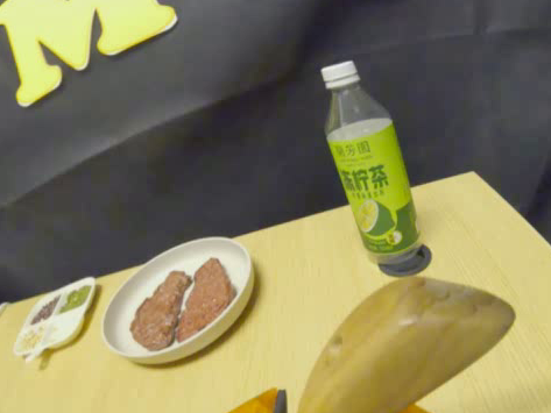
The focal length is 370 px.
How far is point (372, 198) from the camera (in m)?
0.312
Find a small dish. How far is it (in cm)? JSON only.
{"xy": [56, 315], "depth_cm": 45.9}
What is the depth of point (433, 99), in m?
0.536
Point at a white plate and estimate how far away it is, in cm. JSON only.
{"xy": [177, 299], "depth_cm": 41.0}
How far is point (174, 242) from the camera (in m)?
0.662
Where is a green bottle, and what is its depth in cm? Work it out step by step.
Pixel: (371, 170)
Endpoints: (340, 180), (403, 159)
Size in pixels = √((403 - 340)² + (180 - 159)²) = 66 px
True size ≈ 5.7 cm
Distance from the camera = focal length · true size / size in pixels = 370 · 5.7 / 66 = 32.0 cm
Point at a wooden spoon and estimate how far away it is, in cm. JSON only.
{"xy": [385, 368], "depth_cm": 7.4}
